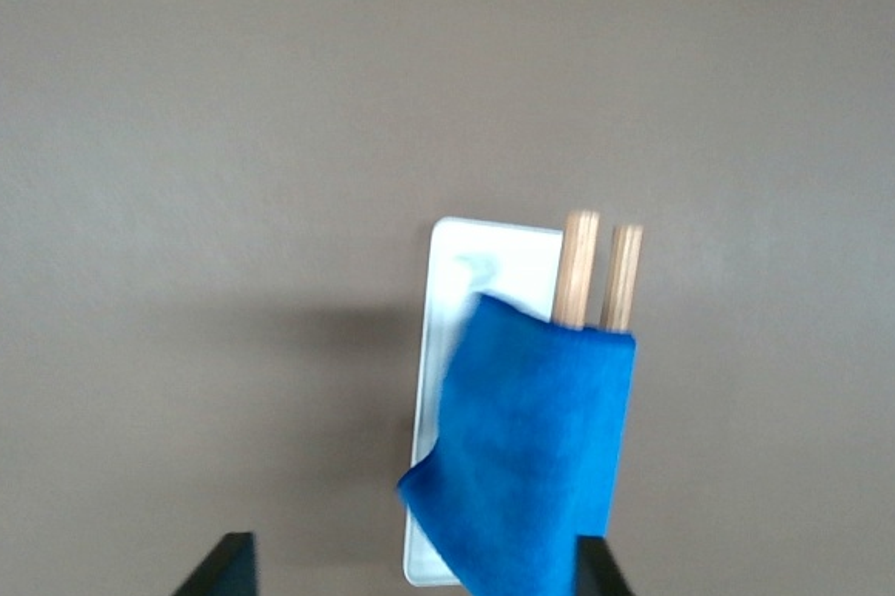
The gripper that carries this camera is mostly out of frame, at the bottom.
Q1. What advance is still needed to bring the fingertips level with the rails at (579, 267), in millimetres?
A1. About 110 millimetres along the axis.

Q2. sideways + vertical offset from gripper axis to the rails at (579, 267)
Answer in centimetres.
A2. You'd move 6.6 centimetres to the right and 9.0 centimetres up.

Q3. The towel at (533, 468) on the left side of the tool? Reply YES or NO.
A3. NO

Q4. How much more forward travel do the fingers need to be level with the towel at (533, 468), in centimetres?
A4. About 11.3 centimetres along the axis.

